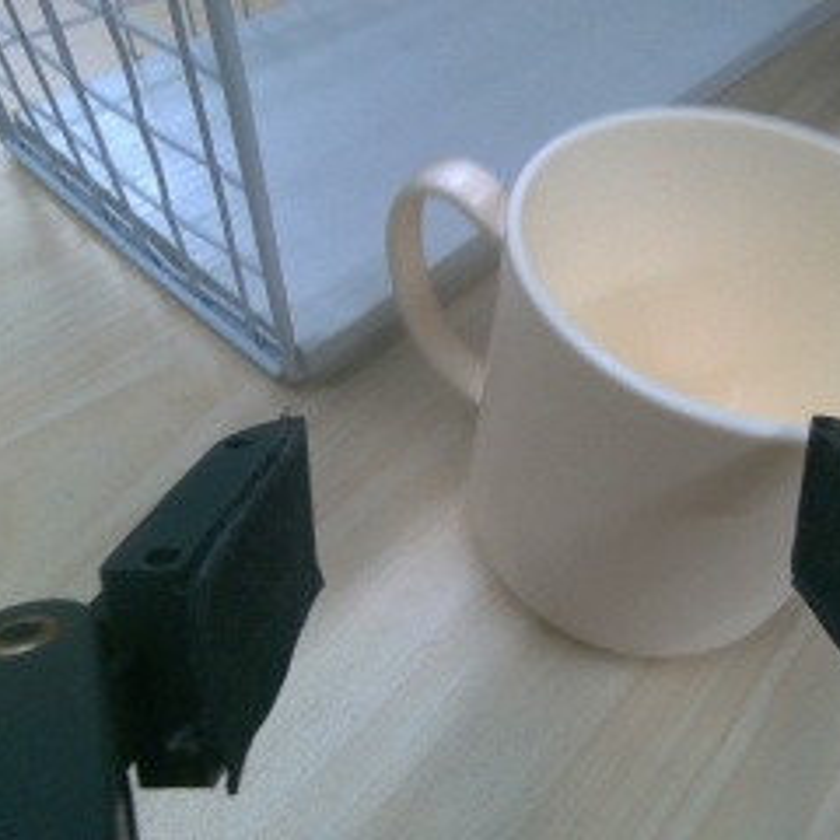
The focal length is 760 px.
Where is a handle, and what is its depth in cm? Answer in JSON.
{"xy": [456, 183], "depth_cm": 15.1}
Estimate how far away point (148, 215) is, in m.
0.232
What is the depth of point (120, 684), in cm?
6.6
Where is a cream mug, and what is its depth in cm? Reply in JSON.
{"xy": [743, 285], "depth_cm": 17.8}
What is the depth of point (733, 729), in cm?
17.0
